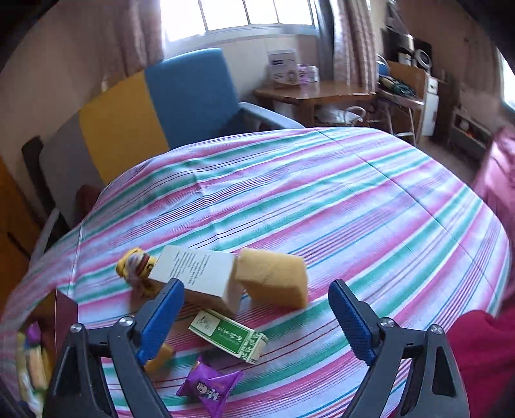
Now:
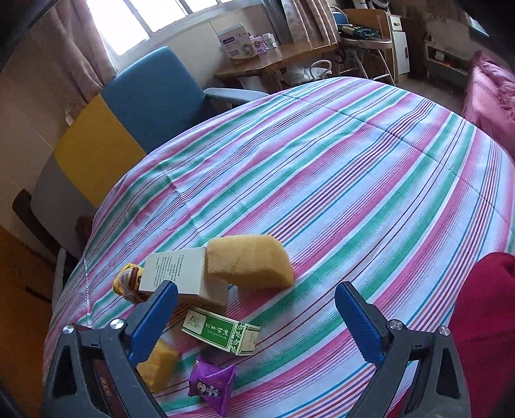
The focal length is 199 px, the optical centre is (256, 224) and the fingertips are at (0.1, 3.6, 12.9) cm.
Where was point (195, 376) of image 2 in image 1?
[196, 376]
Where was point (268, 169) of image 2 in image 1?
[297, 198]
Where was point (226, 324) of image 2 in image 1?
[240, 331]
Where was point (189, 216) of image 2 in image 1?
[210, 220]
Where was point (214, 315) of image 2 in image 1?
[229, 320]
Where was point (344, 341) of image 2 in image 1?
[343, 364]
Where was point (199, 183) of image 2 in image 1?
[226, 191]
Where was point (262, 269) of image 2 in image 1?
[290, 286]
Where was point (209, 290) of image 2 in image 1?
[229, 295]
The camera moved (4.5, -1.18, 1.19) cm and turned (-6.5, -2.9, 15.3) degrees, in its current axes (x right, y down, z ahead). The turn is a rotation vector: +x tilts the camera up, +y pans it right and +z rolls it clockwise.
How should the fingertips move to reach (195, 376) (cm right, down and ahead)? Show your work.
In image 1: (196, 376)
Lens distortion: too large to triangulate
Depth ~ 13.5 cm
Right of the camera ~ -5.5 cm
Down from the camera ~ 13.8 cm
From the fingertips = (right, down, depth) - fingertips = (-5.5, 13.8, 13.5) - (0.1, 3.6, 12.9) = (-5.6, 10.2, 0.6) cm
Between the fingers? no
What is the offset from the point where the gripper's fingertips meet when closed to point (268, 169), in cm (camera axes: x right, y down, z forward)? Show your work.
In image 1: (297, 198)
Lens distortion: small
Corrected for the turn = (297, 198) rotated by (6.5, 2.9, -15.3) degrees = (297, 163)
Parallax in x = 297 - 268 = 29 px
Pixels from centre = 297 - 256 = 41 px
Depth = (focal length * move right - pixels from centre * move ahead) / parallax = (199 * 4.5 - 41 * 1.19) / 29 = (895.5 - 48.79) / 29 = 846.71 / 29 = 29.2 cm
Right of the camera ~ 1.9 cm
Down from the camera ~ -8.4 cm
From the fingertips = (right, down, depth) - fingertips = (1.9, -8.4, 29.2) - (0.1, 3.6, 12.9) = (1.8, -12.0, 16.3) cm
Between the fingers? no
